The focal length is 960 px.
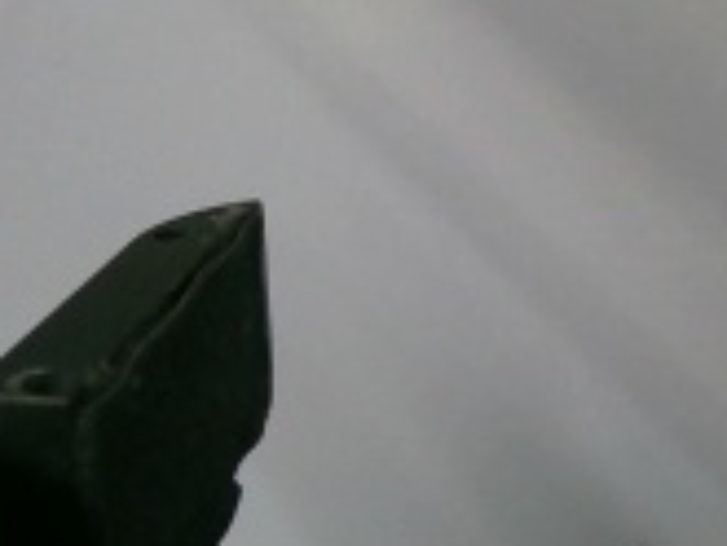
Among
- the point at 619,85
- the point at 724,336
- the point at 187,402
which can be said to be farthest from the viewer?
the point at 619,85

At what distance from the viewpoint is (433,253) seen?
0.608ft

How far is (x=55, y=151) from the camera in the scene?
22.0cm

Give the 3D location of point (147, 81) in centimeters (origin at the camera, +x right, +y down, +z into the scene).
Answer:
(-4.8, -4.4, 22.4)

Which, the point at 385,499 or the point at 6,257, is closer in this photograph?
the point at 385,499

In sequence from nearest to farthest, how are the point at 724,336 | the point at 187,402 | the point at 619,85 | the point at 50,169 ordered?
the point at 187,402
the point at 724,336
the point at 619,85
the point at 50,169

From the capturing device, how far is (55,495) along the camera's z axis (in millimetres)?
70

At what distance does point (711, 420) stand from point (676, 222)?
0.129ft

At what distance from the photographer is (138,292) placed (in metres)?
0.082

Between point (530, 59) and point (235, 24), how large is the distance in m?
0.071

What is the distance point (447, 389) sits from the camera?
0.172 metres

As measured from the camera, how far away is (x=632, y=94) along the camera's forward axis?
192 mm

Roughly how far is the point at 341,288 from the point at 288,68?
0.192 feet

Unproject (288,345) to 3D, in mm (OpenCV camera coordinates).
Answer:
(-13, 13, 184)

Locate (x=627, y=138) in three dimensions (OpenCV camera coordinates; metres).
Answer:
(0.053, -0.027, 0.187)

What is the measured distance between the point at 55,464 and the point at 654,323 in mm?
122

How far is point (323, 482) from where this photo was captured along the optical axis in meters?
0.170

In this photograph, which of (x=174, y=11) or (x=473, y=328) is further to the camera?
(x=174, y=11)

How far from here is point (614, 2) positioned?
205mm

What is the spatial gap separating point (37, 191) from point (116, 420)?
0.509 ft

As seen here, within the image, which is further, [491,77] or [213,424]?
[491,77]

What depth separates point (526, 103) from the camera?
0.646ft
